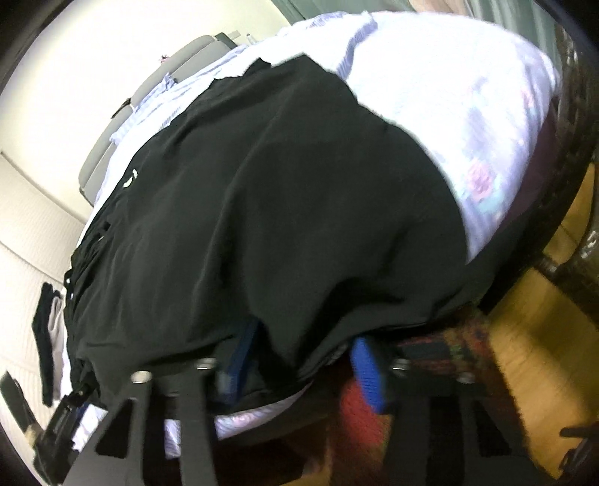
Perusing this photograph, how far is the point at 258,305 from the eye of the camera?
0.102 metres

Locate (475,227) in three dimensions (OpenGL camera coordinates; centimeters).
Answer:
(7.6, 1.3, -8.1)

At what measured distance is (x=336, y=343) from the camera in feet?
0.290

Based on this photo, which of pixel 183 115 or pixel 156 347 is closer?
pixel 156 347

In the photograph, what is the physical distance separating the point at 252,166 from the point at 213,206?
0.036 metres

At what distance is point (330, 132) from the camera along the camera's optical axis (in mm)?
112

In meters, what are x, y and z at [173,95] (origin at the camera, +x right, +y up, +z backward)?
(-0.820, 1.022, -1.019)

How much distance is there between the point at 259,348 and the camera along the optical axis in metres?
0.096

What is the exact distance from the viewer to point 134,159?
362mm

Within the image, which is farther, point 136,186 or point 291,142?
point 136,186

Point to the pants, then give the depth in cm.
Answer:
[262, 209], 10.9 cm

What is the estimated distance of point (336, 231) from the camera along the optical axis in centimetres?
9.4

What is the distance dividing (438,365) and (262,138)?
0.141 metres

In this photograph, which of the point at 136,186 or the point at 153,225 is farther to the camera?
the point at 136,186

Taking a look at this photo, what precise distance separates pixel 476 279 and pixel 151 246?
8.28 inches

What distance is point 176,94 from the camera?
3.342ft

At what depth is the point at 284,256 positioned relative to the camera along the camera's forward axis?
0.337 ft

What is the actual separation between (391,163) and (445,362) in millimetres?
89

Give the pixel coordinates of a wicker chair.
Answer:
(573, 187)
